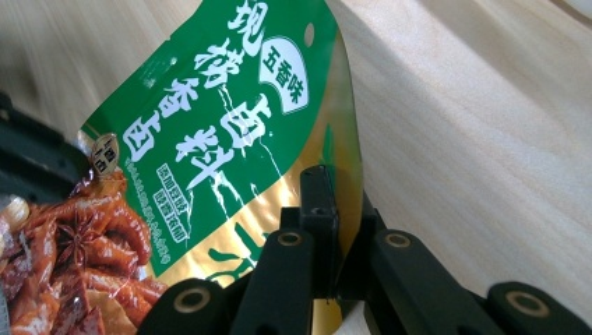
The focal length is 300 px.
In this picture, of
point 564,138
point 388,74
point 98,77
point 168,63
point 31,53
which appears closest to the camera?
point 564,138

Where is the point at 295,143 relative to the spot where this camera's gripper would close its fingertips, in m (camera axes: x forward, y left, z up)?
(0.014, 0.009, 0.017)

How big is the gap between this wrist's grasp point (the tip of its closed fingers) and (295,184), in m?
0.009

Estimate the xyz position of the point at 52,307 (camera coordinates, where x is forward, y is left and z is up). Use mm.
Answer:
(150, 121, -70)

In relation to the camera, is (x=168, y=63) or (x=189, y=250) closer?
(x=189, y=250)

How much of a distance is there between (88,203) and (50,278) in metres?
0.043

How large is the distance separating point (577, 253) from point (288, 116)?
0.356 feet

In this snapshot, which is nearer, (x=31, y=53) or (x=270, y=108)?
(x=270, y=108)

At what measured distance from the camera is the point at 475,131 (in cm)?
11.0

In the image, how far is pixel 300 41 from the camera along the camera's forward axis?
125 mm

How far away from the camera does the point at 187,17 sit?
0.172 meters

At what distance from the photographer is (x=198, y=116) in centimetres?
14.4

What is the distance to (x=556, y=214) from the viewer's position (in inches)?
3.84

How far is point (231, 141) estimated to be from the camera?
0.448 ft

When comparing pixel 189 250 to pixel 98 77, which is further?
pixel 98 77

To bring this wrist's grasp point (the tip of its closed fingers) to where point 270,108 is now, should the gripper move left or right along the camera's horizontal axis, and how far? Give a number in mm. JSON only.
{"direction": "left", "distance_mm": 20}

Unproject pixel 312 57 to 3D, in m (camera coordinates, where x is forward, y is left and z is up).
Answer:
(0.106, -0.006, 0.038)

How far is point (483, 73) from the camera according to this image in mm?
113

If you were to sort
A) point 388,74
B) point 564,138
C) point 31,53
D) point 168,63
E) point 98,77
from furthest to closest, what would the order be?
point 31,53
point 98,77
point 168,63
point 388,74
point 564,138

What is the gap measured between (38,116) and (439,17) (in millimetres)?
250

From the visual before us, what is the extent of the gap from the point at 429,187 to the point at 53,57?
0.841 ft

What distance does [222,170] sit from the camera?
134 millimetres

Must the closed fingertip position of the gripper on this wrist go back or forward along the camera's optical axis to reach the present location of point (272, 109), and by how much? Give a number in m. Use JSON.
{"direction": "forward", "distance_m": 0.020}

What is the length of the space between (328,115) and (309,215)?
1.35 inches

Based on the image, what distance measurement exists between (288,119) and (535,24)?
0.321ft

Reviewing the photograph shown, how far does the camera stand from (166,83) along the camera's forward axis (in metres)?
0.155

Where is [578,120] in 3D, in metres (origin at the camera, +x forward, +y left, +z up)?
(0.100, -0.094, 0.015)
